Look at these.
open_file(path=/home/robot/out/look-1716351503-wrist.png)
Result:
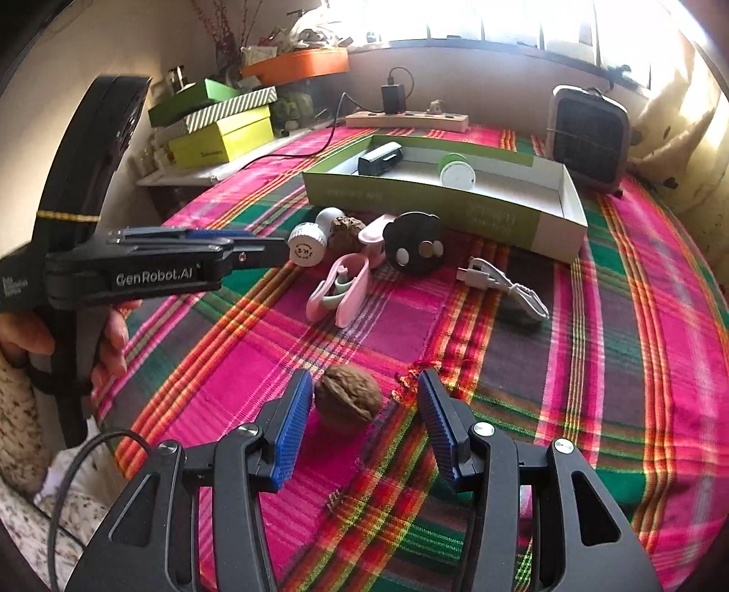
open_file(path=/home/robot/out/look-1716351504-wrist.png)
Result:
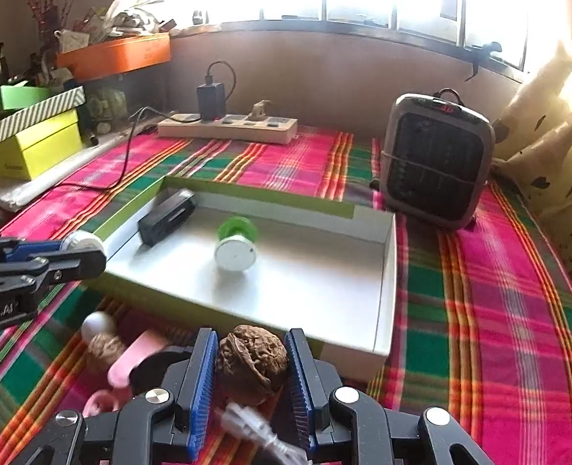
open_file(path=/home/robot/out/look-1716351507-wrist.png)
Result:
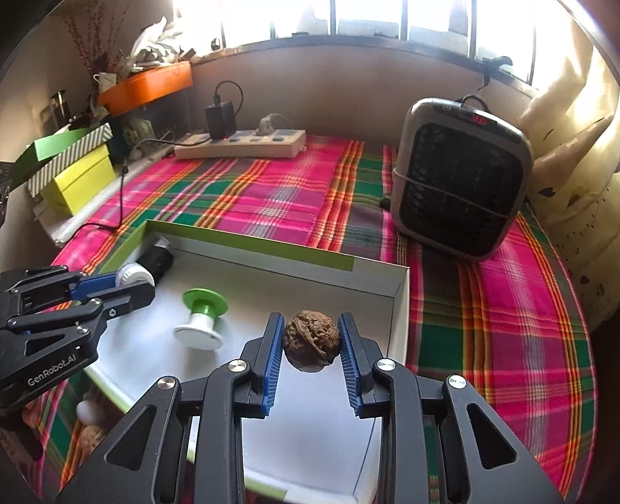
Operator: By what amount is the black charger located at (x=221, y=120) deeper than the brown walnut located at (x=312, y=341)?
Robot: 244 mm.
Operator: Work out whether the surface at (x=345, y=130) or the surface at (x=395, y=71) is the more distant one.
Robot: The surface at (x=345, y=130).
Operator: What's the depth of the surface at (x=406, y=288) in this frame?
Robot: 137 mm.
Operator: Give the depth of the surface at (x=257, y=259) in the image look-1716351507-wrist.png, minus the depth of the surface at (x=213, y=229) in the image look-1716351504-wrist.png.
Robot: -102 mm.
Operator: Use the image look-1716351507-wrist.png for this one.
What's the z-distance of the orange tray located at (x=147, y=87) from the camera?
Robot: 325 mm.
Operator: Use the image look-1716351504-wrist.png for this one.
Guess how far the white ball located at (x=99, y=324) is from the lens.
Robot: 168 mm.
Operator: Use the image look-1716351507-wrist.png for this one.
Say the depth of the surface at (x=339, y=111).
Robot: 419 mm.
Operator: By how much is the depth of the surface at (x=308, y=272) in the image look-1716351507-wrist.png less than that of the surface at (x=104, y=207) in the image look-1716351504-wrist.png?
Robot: 146 mm.
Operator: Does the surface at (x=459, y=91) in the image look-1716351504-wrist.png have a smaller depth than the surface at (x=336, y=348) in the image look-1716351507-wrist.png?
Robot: No.
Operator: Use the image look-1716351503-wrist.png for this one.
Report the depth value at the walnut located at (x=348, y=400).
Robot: 103 mm.
